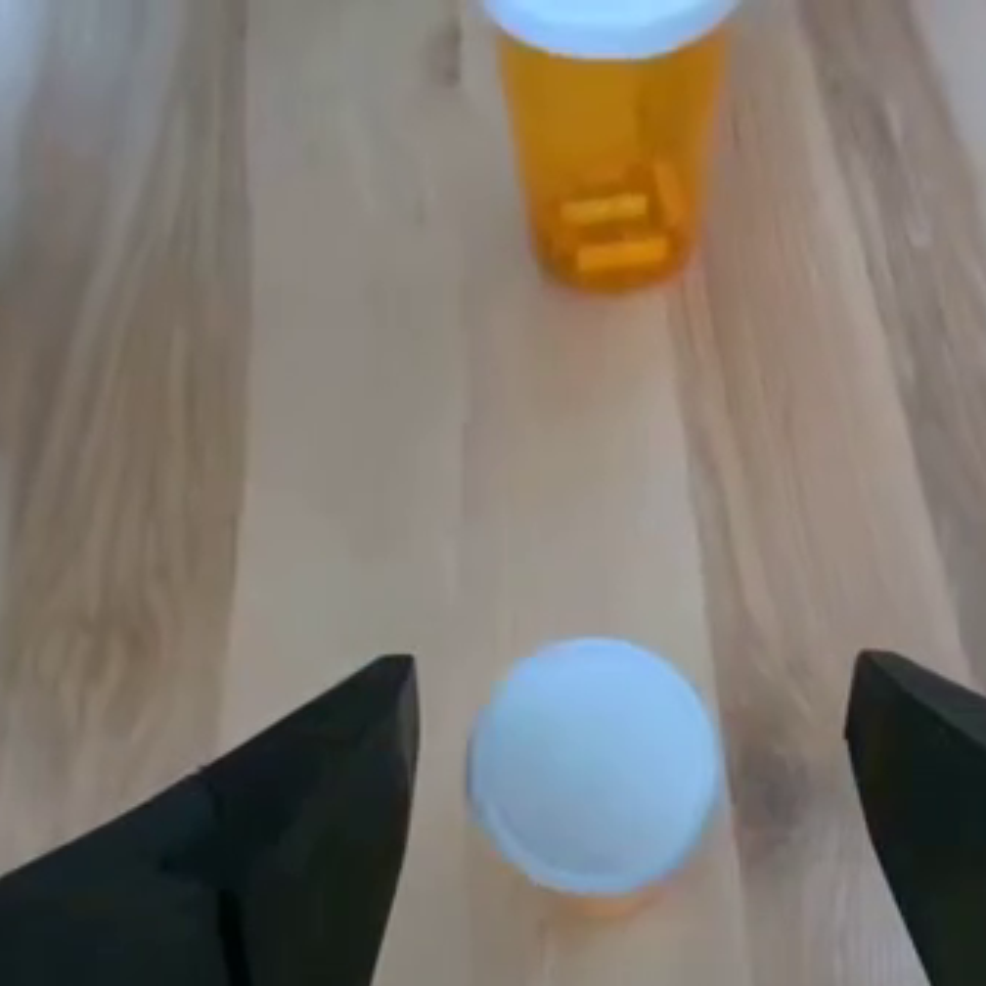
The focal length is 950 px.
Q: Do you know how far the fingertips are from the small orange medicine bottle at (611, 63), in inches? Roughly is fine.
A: about 4 inches
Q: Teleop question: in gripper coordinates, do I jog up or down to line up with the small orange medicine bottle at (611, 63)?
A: up
